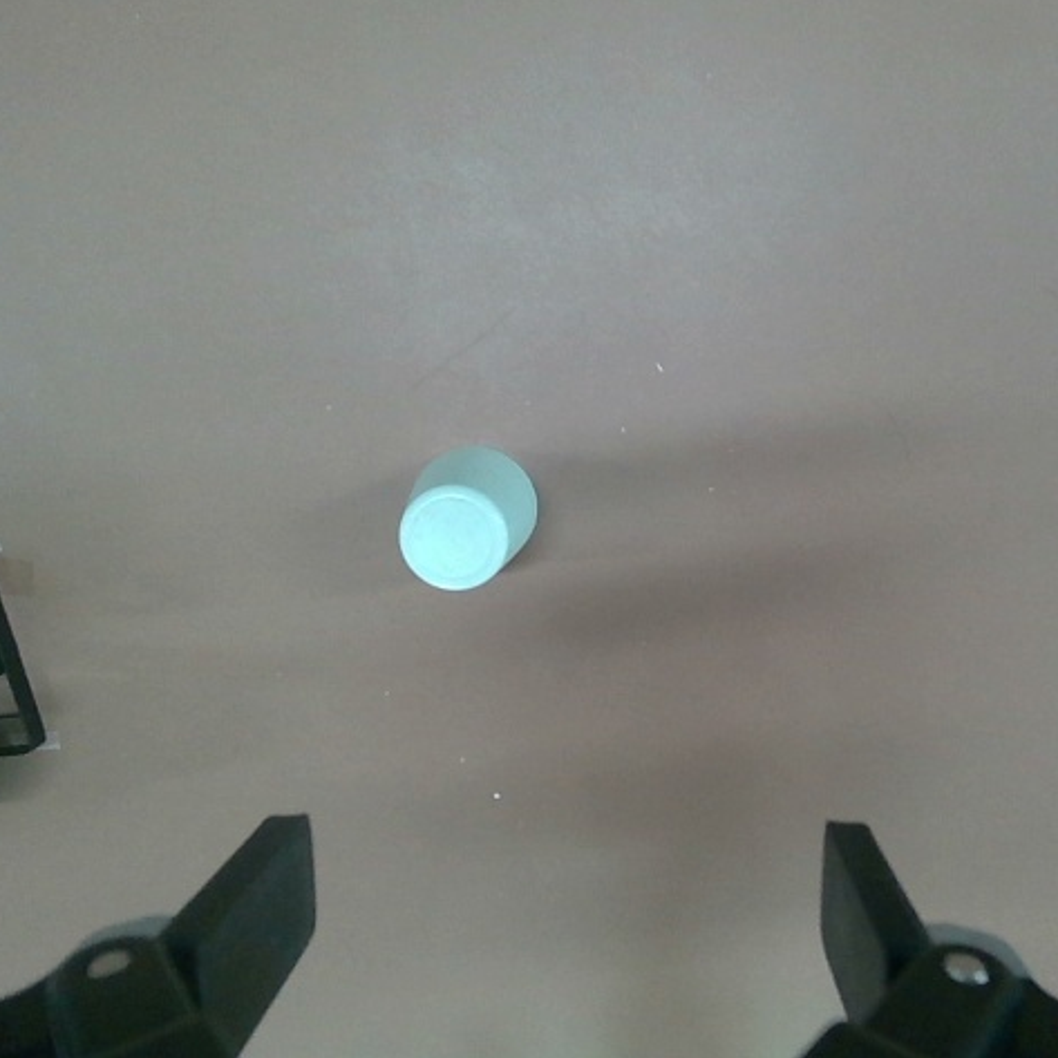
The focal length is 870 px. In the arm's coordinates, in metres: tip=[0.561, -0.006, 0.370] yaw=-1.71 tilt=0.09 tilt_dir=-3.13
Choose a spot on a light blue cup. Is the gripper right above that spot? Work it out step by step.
Light blue cup: at (473, 513)
Where the gripper would land: (602, 503)
Error right in the picture ≈ -0.064 m
Error up in the picture ≈ 0.010 m
Picture right, in the arm's axes = (cos(yaw), sin(yaw)) = (cos(-1.71), sin(-1.71)) = (-0.139, -0.990)
Picture up, in the arm's axes = (-sin(yaw), cos(yaw)) = (0.990, -0.139)
Move = error right * picture right + error up * picture up = -0.064 * (-0.139, -0.990) + 0.010 * (0.990, -0.139) = (0.019, 0.062) m
New position = tip + move = (0.561, -0.006) + (0.019, 0.062) = (0.580, 0.056) m
Length of the move = sqrt(0.019^2 + 0.062^2) = 0.065 m
Lined up (within 0.02 m)? 0.065 >= 0.02, so no
